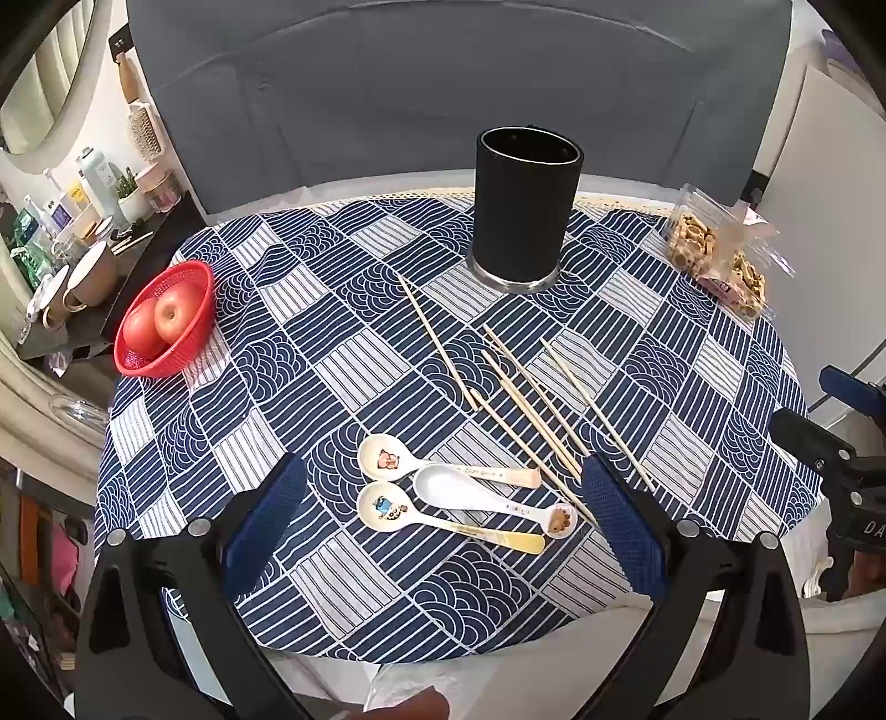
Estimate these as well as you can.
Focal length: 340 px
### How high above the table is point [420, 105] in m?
0.134 m

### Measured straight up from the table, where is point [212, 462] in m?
0.000 m

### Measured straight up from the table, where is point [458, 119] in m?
0.106 m

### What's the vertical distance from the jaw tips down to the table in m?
0.159 m

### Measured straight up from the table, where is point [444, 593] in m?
0.000 m

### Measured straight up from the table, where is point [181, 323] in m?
0.055 m

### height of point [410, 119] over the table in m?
0.110 m

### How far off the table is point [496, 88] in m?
0.165 m

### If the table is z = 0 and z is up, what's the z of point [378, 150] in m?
0.056 m

